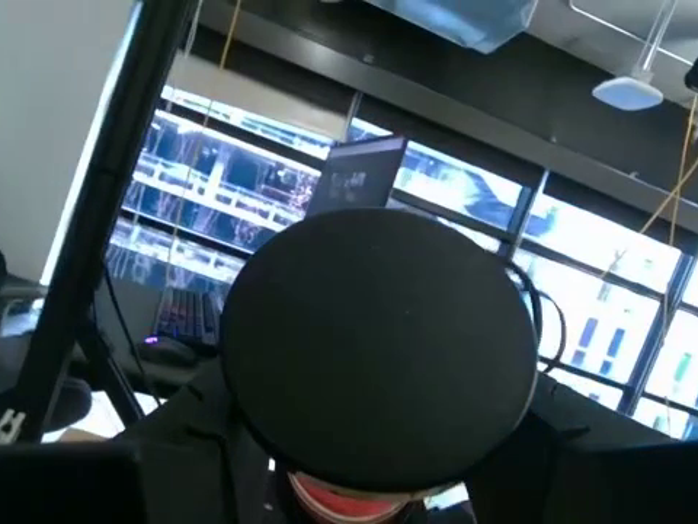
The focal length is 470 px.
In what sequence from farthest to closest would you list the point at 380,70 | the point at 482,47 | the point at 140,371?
the point at 380,70
the point at 482,47
the point at 140,371

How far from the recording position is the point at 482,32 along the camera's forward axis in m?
2.965

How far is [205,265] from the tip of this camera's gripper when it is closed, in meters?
3.423

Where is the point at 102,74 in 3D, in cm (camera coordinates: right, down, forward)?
(-133.9, -101.6, 244.8)

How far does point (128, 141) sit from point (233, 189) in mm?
2968

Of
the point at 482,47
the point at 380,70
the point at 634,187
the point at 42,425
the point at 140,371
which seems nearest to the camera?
the point at 42,425

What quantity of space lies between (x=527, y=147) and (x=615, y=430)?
3.799 meters

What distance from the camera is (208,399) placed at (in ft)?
0.224

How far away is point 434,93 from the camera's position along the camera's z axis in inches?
134.40

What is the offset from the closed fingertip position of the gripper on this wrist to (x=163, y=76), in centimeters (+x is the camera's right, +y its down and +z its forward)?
(-20.2, -21.7, 37.8)

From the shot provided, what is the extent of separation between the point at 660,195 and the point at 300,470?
4.358 meters

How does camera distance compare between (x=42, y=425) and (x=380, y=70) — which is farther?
(x=380, y=70)

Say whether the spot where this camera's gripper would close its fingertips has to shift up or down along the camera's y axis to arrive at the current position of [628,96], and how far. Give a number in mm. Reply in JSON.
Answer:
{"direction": "up", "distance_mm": 756}

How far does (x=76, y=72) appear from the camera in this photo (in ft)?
7.979

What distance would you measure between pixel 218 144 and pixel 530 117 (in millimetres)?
2278

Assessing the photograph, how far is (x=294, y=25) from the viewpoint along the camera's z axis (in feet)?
10.658

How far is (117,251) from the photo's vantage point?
3.288 meters

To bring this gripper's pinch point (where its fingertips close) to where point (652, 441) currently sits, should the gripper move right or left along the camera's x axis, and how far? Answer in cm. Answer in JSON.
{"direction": "right", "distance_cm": 3.2}

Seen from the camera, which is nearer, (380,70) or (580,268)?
(380,70)

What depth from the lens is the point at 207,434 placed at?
5.8 centimetres

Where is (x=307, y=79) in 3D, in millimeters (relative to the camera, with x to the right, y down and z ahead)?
(-300, -1311, 3347)

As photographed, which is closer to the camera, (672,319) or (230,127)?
(230,127)

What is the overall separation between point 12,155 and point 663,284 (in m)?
4.588

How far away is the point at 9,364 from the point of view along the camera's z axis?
0.971 m

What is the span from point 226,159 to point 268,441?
3463mm

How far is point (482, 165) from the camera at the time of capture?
11.755 ft

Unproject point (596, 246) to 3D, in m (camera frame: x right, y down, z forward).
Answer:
(1.907, -0.119, 3.727)
